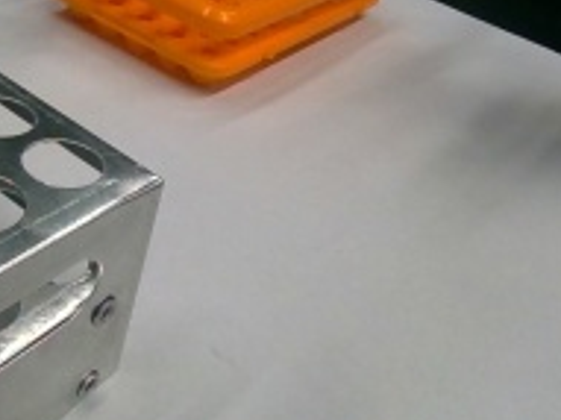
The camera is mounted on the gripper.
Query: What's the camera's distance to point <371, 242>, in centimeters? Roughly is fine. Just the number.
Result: 28
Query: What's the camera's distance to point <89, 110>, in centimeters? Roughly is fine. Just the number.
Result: 30
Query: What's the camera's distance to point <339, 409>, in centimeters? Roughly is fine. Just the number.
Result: 21
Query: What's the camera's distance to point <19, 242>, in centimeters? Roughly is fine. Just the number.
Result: 12
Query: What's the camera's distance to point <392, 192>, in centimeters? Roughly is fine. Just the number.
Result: 32
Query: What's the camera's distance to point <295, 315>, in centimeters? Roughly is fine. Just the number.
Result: 23
